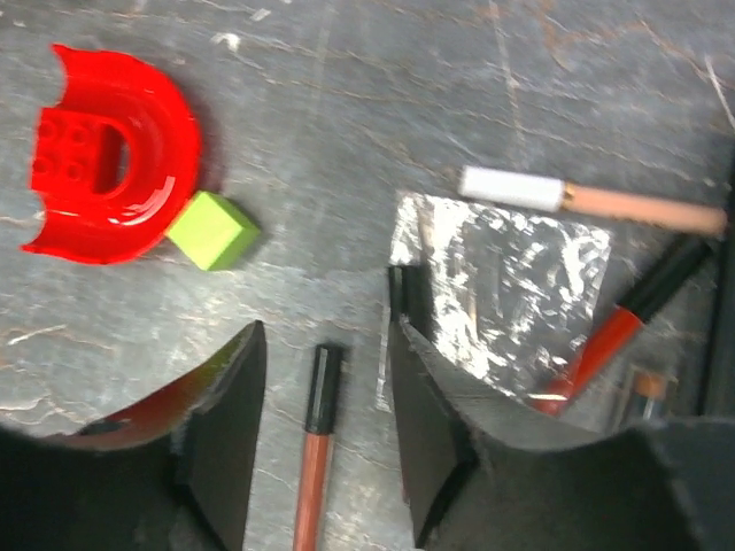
Compute the depth of the spot at x=202, y=82 in camera coordinates. (in inches)
8.9 inches

Which of the spot at x=172, y=41 and the spot at x=729, y=234 is at the front, depth-wise?
the spot at x=729, y=234

Calculate the distance from the spot at x=443, y=338 to the spot at x=552, y=25. (in inches)
5.5 inches

